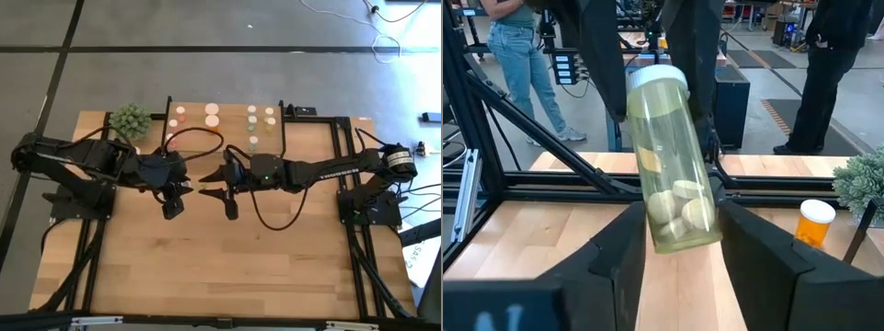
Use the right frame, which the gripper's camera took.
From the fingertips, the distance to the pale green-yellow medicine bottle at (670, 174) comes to 2 cm.
